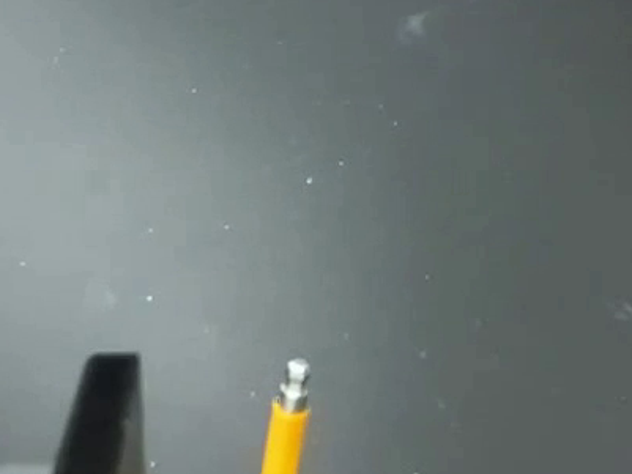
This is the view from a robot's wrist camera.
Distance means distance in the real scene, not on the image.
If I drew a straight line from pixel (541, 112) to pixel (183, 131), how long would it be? 5 in
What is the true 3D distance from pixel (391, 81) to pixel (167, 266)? 4 in
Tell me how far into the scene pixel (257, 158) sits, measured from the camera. 16 in
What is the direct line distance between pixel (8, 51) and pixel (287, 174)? 5 in
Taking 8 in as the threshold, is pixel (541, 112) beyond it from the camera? Yes
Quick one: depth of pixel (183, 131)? 16 in
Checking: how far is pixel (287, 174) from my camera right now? 16 in
